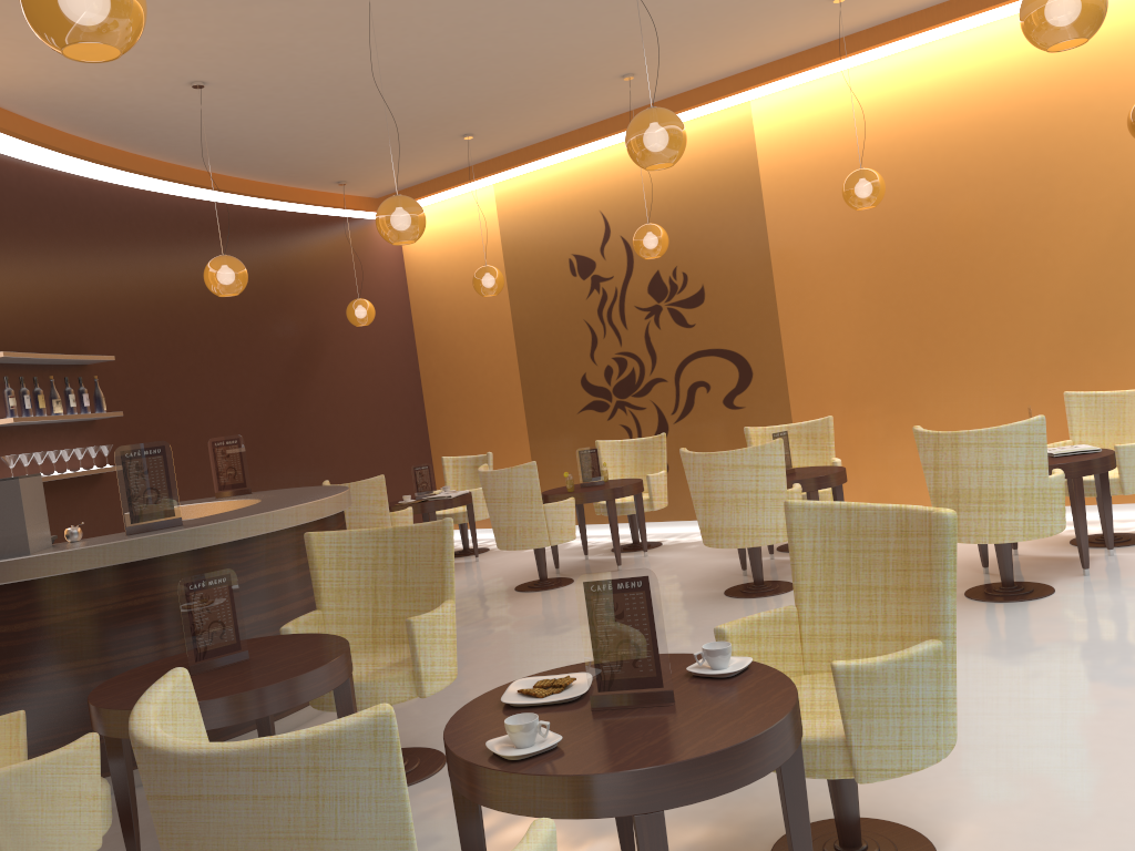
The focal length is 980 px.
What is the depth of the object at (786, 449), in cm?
721.1
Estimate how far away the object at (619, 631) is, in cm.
241.2
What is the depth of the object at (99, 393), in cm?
774.2
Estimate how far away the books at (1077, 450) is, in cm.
619.8
